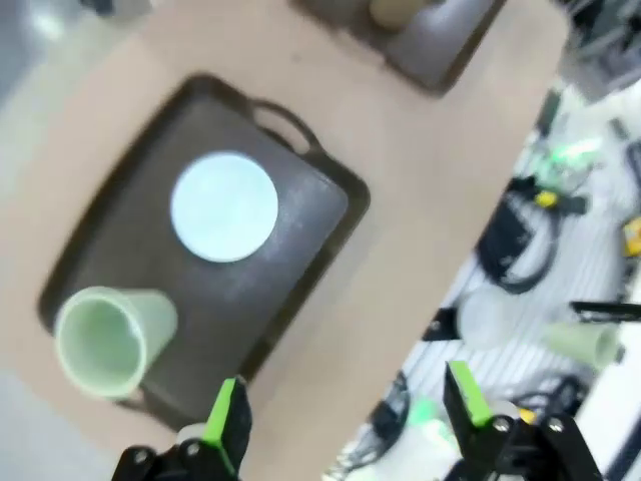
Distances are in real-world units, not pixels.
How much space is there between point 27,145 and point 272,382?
494mm

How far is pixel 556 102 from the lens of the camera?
27.55 inches

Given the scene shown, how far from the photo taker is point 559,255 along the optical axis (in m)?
0.681

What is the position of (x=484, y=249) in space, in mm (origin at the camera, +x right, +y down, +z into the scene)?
(306, 5, 633)

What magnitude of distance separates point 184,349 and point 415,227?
0.338m

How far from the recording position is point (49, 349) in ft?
1.295

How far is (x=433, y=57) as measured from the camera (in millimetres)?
495

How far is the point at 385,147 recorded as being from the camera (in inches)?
18.77

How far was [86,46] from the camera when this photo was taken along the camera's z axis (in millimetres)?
416

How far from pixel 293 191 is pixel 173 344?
9.60 inches

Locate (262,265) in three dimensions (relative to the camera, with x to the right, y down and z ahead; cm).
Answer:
(-7.0, 2.3, 44.0)

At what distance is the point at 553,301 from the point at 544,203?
0.701 ft

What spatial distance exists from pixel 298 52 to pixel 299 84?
54 millimetres

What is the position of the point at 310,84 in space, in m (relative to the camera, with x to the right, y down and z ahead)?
(-0.012, -0.221, 0.465)

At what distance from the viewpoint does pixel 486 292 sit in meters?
0.581

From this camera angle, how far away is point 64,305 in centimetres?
39.9

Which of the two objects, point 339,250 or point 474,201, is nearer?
point 339,250

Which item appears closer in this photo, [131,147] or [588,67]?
[131,147]

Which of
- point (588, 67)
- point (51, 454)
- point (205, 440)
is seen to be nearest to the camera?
point (205, 440)

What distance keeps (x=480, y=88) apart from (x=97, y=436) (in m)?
0.784

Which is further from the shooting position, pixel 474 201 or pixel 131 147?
pixel 474 201

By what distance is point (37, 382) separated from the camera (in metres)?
0.388

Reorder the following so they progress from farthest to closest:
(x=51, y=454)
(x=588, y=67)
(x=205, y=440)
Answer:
(x=588, y=67) → (x=51, y=454) → (x=205, y=440)
